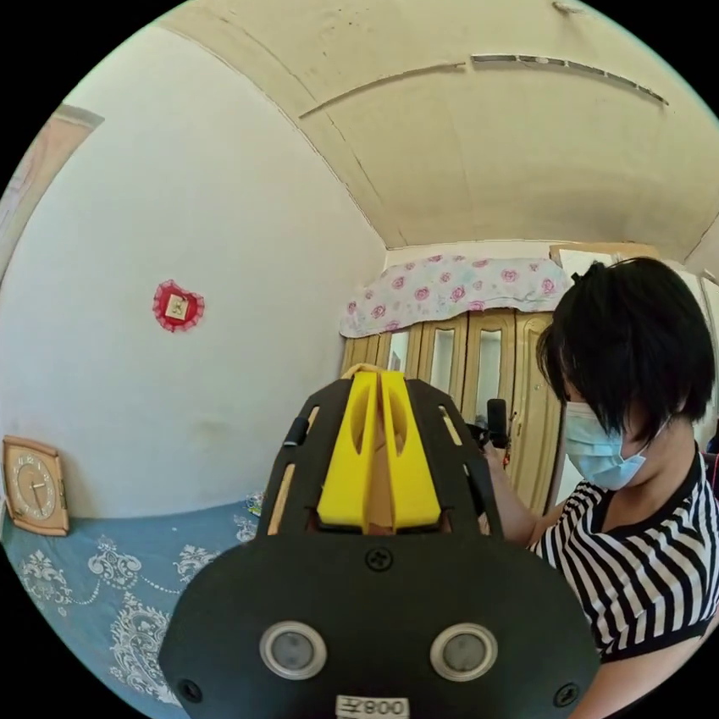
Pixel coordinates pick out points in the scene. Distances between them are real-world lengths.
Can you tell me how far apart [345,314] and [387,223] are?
142.2 centimetres

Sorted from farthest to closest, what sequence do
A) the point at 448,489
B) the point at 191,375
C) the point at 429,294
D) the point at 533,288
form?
the point at 429,294, the point at 533,288, the point at 191,375, the point at 448,489

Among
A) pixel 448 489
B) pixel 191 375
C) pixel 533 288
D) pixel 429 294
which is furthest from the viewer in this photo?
pixel 429 294

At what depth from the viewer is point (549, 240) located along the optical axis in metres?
2.143

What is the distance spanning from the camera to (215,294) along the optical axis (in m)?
1.268

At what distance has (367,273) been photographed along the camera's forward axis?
2.876 meters

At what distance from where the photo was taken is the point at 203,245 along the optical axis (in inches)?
45.21

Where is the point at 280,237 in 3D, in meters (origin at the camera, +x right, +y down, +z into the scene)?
(-0.609, -0.937, 1.663)

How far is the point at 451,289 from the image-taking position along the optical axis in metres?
1.998

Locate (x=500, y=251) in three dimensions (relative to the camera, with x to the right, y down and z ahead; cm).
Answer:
(170.6, -136.7, 247.1)

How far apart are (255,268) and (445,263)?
168.5 centimetres

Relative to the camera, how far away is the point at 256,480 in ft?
5.081

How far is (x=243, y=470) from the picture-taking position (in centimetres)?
146.1

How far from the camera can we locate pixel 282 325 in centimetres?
176.9

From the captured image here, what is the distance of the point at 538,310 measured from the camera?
5.277 feet

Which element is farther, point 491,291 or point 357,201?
point 357,201

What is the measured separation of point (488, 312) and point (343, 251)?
157.0cm

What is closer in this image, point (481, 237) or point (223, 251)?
point (223, 251)

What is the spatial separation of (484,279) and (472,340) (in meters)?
0.543

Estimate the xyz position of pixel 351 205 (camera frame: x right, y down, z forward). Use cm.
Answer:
(-11.2, -177.2, 244.7)

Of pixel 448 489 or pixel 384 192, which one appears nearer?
pixel 448 489

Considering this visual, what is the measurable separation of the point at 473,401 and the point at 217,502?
2.080m

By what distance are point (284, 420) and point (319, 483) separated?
1917 mm
